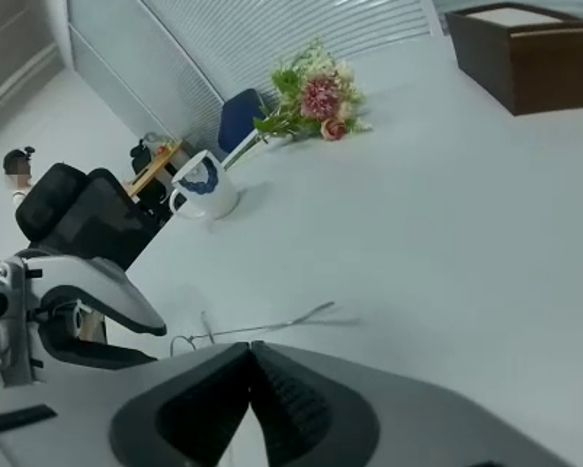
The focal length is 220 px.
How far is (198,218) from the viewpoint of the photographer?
389 mm

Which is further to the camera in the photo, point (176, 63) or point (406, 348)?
point (176, 63)

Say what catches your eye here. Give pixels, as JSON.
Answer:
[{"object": "glasses", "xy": [274, 326]}]

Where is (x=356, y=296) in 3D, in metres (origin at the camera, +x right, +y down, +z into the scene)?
(0.050, 0.047, 0.164)

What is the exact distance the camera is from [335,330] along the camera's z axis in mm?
153

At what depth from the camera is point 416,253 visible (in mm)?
163

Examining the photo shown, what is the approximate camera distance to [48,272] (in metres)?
0.093

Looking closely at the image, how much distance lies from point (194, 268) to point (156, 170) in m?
1.484

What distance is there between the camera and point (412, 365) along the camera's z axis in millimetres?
117

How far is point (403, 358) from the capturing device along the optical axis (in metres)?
0.122

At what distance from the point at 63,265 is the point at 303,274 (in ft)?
0.626

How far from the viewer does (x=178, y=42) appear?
0.891 m

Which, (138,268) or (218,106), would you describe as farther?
(218,106)

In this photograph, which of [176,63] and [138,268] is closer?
[138,268]

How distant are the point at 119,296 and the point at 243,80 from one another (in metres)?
1.191

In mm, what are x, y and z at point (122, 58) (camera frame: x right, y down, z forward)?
(-1298, -1459, 1182)

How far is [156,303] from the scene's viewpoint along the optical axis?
0.905ft

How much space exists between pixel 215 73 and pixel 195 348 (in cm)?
131.9
